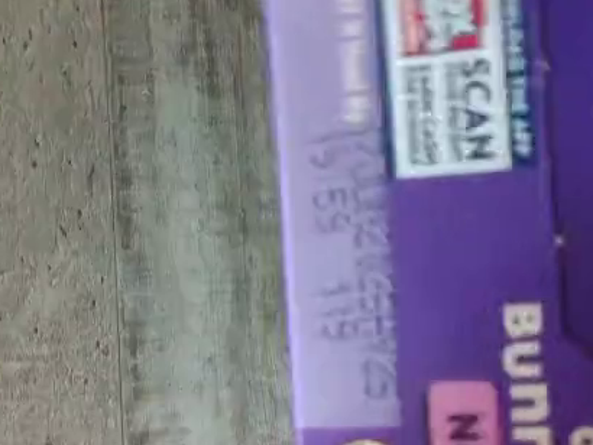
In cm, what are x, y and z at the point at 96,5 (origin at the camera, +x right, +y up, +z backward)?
(-8.7, 9.4, -38.4)

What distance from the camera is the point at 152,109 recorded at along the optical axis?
1.243 ft

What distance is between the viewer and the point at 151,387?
0.36 m

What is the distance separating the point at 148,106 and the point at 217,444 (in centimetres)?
14.8

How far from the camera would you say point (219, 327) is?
1.207 ft

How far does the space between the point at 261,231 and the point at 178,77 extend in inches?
2.99

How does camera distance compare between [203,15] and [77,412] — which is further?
[203,15]

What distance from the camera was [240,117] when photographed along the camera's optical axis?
1.245 ft

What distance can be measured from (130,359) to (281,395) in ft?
0.22

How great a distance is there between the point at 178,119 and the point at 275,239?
0.219 feet

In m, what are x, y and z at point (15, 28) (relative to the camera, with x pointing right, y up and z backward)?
(-0.122, 0.084, -0.381)

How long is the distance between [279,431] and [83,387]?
0.280 feet

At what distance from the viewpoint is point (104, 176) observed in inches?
14.74

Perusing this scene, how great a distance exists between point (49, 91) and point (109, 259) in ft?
0.25

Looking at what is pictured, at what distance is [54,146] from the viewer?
1.232 ft

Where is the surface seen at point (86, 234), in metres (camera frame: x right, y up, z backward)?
(-0.090, -0.005, -0.371)

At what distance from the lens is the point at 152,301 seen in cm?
36.8

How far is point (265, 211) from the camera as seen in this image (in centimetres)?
37.5

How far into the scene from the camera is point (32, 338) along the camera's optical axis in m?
0.36
